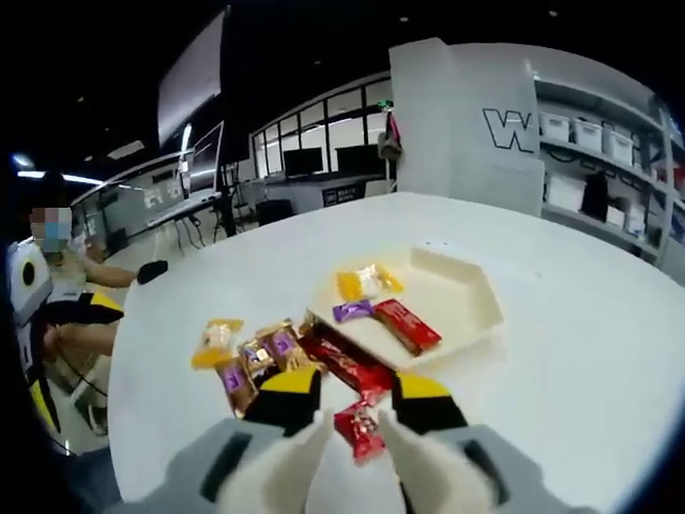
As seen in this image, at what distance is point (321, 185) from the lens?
2.041 meters

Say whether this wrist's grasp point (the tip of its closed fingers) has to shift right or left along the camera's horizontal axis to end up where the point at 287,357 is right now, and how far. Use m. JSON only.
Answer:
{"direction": "left", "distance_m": 0.070}

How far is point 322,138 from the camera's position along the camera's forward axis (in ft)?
12.669

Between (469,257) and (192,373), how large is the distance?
1.475 ft

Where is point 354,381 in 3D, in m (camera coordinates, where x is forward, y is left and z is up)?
(0.165, -0.001, -0.090)

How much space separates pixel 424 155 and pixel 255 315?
2.489 meters

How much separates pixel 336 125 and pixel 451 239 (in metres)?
4.070

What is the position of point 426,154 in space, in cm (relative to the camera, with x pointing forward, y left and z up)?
(215.0, -80.3, 126.6)

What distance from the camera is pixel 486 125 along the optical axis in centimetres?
168.7

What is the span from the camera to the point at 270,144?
188.12 inches

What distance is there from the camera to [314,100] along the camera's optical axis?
11.163ft

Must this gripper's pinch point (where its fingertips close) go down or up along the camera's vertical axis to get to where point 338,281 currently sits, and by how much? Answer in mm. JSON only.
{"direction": "up", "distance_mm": 41}

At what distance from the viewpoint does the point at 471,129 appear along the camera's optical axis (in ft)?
5.896

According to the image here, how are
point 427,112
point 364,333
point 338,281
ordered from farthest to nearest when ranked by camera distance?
point 427,112 → point 338,281 → point 364,333

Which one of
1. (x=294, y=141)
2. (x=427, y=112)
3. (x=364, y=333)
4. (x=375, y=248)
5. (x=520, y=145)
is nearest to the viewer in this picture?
(x=364, y=333)

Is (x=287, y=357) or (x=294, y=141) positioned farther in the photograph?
(x=294, y=141)

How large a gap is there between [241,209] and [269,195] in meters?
1.886

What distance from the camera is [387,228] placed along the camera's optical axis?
53.4cm

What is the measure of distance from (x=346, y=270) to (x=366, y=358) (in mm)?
136

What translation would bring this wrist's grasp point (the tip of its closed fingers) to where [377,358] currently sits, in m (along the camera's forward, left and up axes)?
(0.041, -0.008, -0.015)

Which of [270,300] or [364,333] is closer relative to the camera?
[364,333]

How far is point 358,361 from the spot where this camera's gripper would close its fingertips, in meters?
0.055

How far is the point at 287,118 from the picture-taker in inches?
166.40

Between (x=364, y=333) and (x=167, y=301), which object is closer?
(x=364, y=333)

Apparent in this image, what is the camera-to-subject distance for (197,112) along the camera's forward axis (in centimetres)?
44.3

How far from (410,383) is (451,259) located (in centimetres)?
23.7

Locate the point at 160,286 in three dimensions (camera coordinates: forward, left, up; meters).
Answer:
(0.342, 0.407, -0.035)
